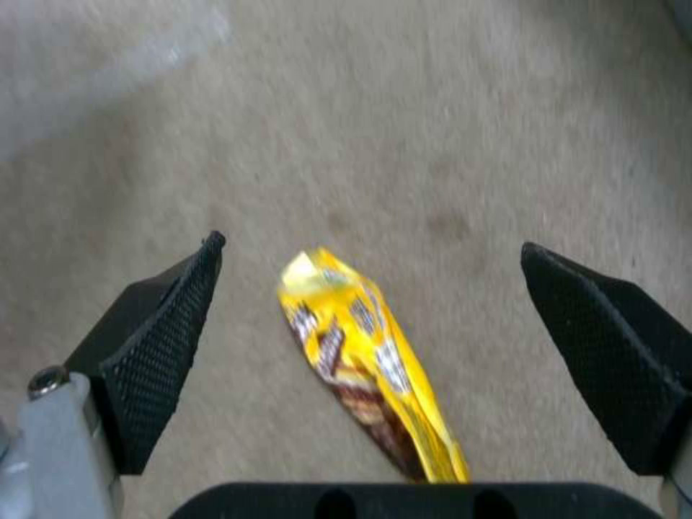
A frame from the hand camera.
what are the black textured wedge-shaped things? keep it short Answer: gripper fingers
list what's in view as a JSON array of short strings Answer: ["yellow and brown wrapper", "left gripper finger", "right gripper finger", "beige-grey surface"]
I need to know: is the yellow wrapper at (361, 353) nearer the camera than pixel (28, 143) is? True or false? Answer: True
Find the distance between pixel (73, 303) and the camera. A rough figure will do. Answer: 0.29 m
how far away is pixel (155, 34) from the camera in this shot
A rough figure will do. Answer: 0.38 m
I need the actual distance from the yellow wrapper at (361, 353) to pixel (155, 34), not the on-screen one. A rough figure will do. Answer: 0.34 m
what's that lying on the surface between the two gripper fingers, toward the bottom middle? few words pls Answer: a yellow and brown snack wrapper
